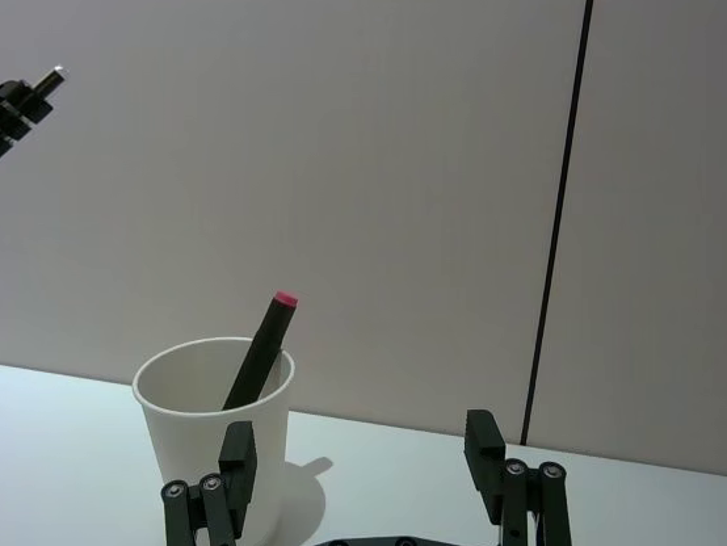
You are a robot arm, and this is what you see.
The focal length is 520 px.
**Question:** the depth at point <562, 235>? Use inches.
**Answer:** 13.5

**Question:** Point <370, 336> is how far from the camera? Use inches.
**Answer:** 16.0

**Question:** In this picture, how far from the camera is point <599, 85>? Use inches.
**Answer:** 12.1

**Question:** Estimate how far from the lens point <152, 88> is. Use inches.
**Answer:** 14.7

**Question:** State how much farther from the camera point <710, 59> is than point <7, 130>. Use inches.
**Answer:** 5.2

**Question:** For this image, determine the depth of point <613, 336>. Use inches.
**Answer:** 14.2

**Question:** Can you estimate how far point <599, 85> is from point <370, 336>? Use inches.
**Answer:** 9.1

